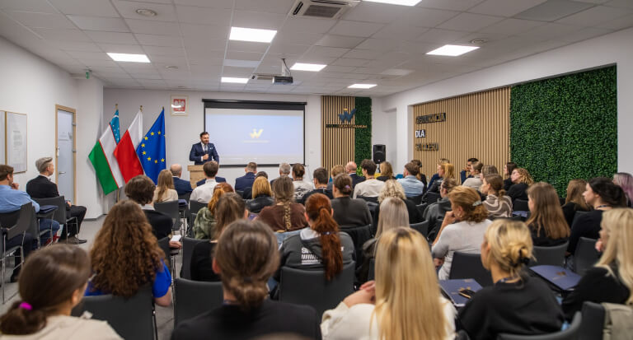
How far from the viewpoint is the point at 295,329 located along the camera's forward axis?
122cm

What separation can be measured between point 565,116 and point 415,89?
4.52 m

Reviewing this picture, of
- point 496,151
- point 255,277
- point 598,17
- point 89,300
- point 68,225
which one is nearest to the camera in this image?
point 255,277

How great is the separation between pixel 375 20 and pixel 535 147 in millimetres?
4355

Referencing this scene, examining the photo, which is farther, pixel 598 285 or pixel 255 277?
pixel 598 285

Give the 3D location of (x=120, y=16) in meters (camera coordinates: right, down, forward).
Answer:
(-2.41, -1.90, 4.81)

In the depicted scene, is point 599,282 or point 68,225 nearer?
point 599,282

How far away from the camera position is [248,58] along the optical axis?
706 cm

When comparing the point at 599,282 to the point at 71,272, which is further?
the point at 599,282

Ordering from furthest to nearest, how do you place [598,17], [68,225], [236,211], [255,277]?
[68,225] → [598,17] → [236,211] → [255,277]

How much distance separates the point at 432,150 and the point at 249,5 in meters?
7.44

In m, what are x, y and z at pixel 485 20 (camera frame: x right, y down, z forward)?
(2.19, -1.94, 5.04)

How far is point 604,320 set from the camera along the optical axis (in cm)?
178

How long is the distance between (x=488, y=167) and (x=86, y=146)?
8395mm

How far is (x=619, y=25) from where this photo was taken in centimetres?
532

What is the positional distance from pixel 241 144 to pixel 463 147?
241 inches

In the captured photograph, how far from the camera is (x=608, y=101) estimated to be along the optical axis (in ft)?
19.7

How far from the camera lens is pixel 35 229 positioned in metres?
4.64

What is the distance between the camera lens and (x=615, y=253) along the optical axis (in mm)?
1958

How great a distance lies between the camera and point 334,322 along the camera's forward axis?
152 cm

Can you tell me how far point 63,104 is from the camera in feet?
25.8

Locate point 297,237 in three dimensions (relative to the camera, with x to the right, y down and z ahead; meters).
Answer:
(-0.13, 0.46, 2.64)

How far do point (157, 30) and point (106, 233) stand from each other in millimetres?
4153
